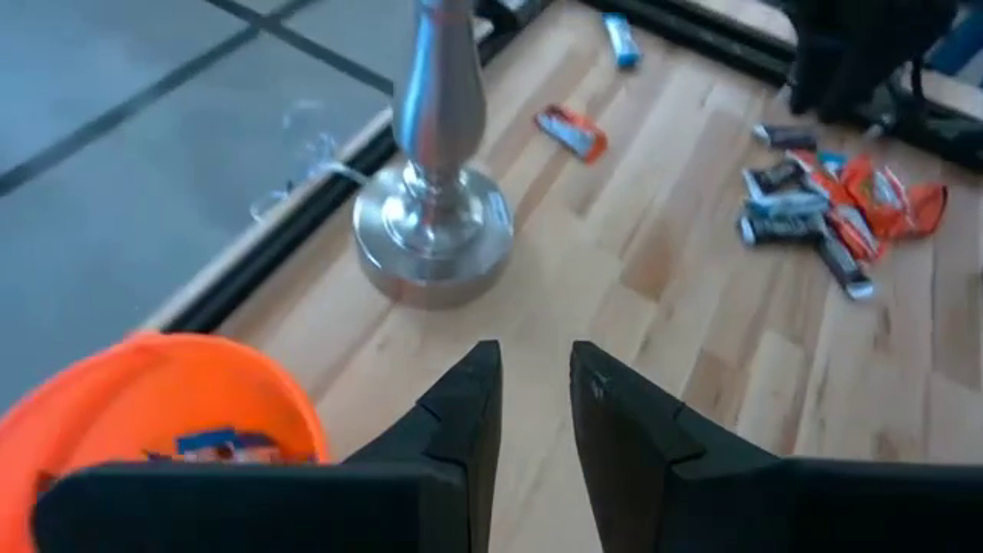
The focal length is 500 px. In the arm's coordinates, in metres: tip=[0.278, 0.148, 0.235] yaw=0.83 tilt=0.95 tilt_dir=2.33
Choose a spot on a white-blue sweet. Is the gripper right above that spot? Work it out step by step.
White-blue sweet: at (225, 446)
Where the gripper would land: (475, 532)
Gap right in the picture ~ -0.146 m
Gap up in the picture ~ 0.035 m
Picture right, in the arm's axes = (cos(yaw), sin(yaw)) = (cos(0.83), sin(0.83)) = (0.675, 0.738)
Picture up, in the arm's axes = (-sin(yaw), cos(yaw)) = (-0.738, 0.675)
Move = gap right * picture right + gap up * picture up = -0.146 * (0.675, 0.738) + 0.035 * (-0.738, 0.675) = (-0.124, -0.084) m
New position = tip + move = (0.278, 0.148) + (-0.124, -0.084) = (0.154, 0.064) m
Distance to move = sqrt((-0.124)**2 + (-0.084)**2) = 0.150 m
Lined up (within 0.02 m)? 0.150 >= 0.02, so no
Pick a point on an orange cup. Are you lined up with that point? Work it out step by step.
Orange cup: at (155, 415)
Where the gripper would land: (475, 532)
Gap right in the picture ~ -0.175 m
Gap up in the picture ~ 0.043 m
Picture right, in the arm's axes = (cos(yaw), sin(yaw)) = (cos(0.83), sin(0.83)) = (0.675, 0.738)
Picture up, in the arm's axes = (-sin(yaw), cos(yaw)) = (-0.738, 0.675)
Move = gap right * picture right + gap up * picture up = -0.175 * (0.675, 0.738) + 0.043 * (-0.738, 0.675) = (-0.150, -0.100) m
New position = tip + move = (0.278, 0.148) + (-0.150, -0.100) = (0.128, 0.048) m
Distance to move = sqrt((-0.150)**2 + (-0.100)**2) = 0.180 m
Lined up (within 0.02 m)? 0.180 >= 0.02, so no
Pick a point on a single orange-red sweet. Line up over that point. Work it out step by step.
Single orange-red sweet: at (572, 134)
Where the gripper would land: (475, 532)
Gap right in the picture ~ 0.089 m
Gap up in the picture ~ 0.358 m
Picture right, in the arm's axes = (cos(yaw), sin(yaw)) = (cos(0.83), sin(0.83)) = (0.675, 0.738)
Picture up, in the arm's axes = (-sin(yaw), cos(yaw)) = (-0.738, 0.675)
Move = gap right * picture right + gap up * picture up = 0.089 * (0.675, 0.738) + 0.358 * (-0.738, 0.675) = (-0.204, 0.307) m
New position = tip + move = (0.278, 0.148) + (-0.204, 0.307) = (0.074, 0.455) m
Distance to move = sqrt((-0.204)**2 + 0.307**2) = 0.369 m
Lined up before the move (within 0.02 m)? 0.369 >= 0.02, so no
